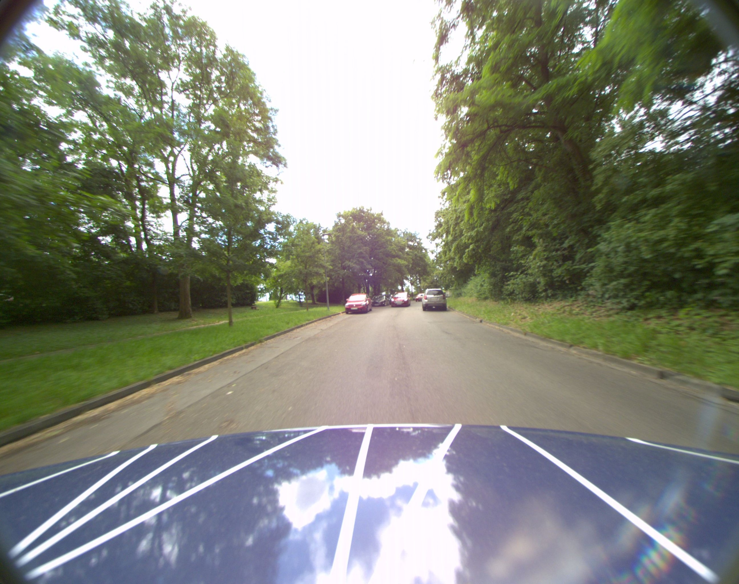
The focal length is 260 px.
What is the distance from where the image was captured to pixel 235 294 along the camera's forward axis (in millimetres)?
24578

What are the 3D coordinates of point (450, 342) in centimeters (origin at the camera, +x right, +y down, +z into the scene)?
(250, 150, 820)

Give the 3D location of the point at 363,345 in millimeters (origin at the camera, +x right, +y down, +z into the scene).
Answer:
(-242, 1601, 8285)

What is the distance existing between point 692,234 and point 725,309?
1.53 m

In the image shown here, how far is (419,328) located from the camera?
449 inches

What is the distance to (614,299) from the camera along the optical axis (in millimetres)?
7596

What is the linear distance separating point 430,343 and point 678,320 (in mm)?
5509

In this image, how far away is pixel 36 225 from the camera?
4384mm

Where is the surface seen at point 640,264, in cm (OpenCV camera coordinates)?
(682, -78, 656)

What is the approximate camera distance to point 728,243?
436 centimetres

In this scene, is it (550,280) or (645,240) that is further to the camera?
(550,280)

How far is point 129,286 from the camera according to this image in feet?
56.0

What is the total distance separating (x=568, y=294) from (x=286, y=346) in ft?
35.0

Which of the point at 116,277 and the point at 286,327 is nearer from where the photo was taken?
the point at 286,327

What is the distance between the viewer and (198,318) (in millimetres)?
17979

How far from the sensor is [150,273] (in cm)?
1600

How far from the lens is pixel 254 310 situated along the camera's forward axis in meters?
25.1

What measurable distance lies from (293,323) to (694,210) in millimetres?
13180

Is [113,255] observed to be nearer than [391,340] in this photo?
No

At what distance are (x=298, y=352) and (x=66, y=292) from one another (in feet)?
41.2

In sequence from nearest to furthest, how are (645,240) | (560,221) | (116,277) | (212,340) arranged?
1. (645,240)
2. (212,340)
3. (560,221)
4. (116,277)

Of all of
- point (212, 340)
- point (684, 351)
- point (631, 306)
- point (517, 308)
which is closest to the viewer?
point (684, 351)

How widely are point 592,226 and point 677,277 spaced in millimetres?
3568
